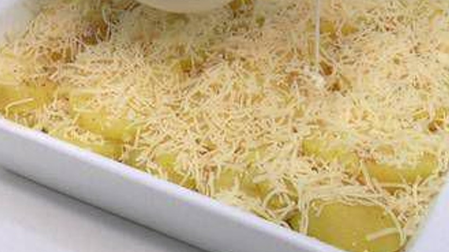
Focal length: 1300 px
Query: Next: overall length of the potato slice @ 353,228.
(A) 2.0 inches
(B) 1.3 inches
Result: A
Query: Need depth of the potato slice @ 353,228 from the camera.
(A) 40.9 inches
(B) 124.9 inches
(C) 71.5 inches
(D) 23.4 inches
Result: D
